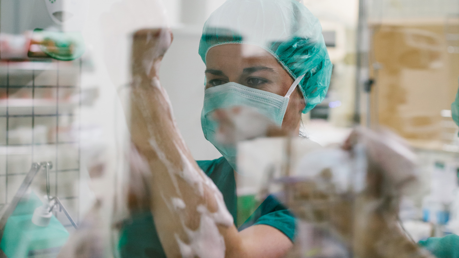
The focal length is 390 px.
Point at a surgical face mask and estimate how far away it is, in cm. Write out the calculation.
Pixel: (242, 99)
Edges: (201, 125), (304, 75)
Apparent size = √((304 - 201)² + (125 - 75)²) = 114 px
Actual size ≈ 18.0 cm
Depth = focal length · actual size / apparent size = 390 · 18.0 / 114 = 61.6 cm
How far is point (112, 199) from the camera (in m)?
0.596
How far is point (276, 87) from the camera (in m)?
0.621
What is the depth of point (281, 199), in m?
0.673
